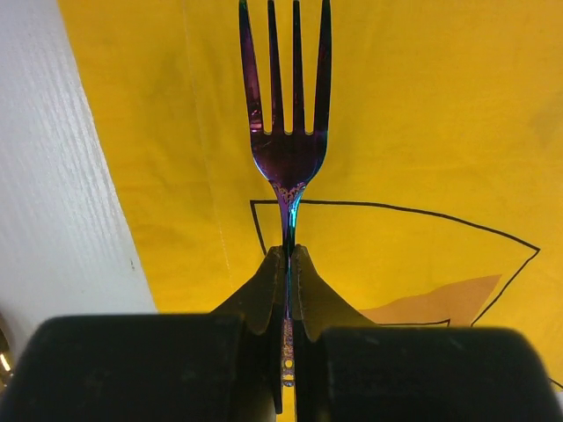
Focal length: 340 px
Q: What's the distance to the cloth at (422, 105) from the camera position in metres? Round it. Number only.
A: 0.15
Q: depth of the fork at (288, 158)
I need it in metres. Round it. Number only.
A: 0.12
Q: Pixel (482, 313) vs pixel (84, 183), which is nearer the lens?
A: pixel (84, 183)
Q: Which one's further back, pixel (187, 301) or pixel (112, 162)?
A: pixel (187, 301)
